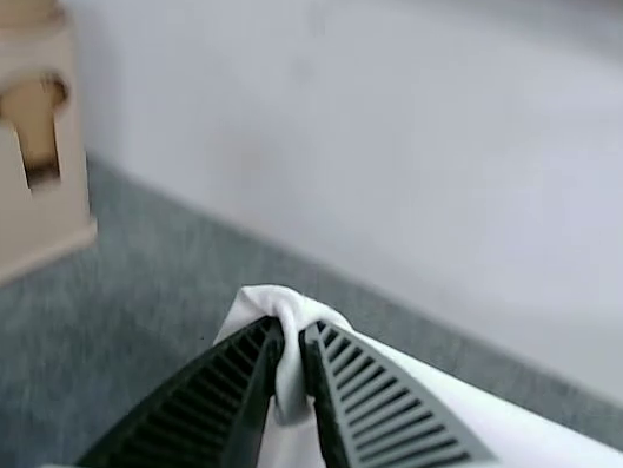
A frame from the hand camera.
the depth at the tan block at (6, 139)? 264 mm
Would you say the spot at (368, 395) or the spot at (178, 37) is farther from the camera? The spot at (178, 37)
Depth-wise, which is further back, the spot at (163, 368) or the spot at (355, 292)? The spot at (355, 292)
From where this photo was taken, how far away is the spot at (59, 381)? 265 mm
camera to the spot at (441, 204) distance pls 345 mm
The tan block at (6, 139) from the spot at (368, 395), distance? 244 mm
